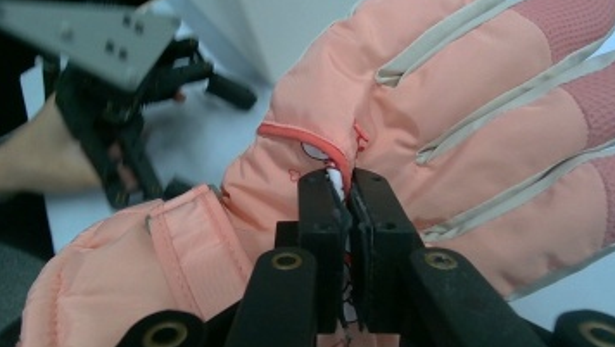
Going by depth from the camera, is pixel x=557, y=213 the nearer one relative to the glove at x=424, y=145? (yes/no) yes
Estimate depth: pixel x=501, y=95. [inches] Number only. 4.5
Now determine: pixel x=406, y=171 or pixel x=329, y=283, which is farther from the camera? pixel x=406, y=171
